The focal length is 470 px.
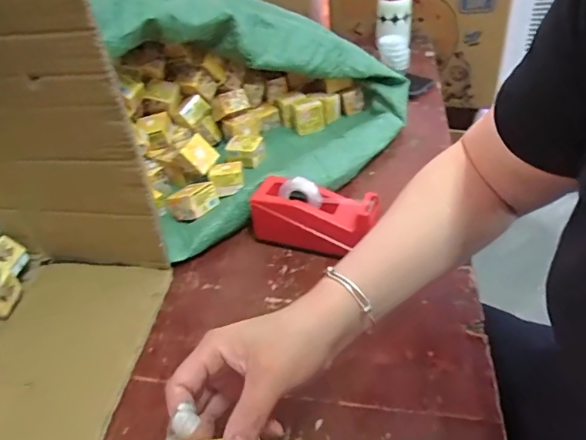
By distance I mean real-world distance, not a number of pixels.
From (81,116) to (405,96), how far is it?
1.696ft

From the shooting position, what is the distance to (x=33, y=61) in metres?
0.41

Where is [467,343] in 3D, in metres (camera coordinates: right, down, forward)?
(0.165, 0.117, 0.457)

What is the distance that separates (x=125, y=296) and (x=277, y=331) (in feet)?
0.96

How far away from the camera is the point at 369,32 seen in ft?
3.91

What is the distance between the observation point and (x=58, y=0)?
0.37 metres

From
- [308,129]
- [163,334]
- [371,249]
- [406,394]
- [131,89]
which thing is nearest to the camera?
[371,249]

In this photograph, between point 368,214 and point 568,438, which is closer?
point 568,438

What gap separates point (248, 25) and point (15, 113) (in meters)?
0.39

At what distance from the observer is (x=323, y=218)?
53.3 centimetres

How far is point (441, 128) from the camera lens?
2.523 feet

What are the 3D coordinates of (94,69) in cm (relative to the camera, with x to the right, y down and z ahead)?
(-17.3, -13.1, 40.1)

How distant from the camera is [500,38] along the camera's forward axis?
1145mm

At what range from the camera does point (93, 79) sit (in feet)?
1.33

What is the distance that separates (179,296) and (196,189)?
14.6 cm

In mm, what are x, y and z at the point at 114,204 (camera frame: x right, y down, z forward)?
(-195, -16, 505)

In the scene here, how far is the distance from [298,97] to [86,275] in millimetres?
447

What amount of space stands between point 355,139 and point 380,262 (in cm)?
34.9

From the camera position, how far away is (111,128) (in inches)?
17.32

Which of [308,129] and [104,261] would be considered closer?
[104,261]

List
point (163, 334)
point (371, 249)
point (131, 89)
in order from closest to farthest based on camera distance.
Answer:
point (371, 249)
point (163, 334)
point (131, 89)

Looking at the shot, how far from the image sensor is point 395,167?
70.0 cm

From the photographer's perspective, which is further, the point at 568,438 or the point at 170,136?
the point at 170,136
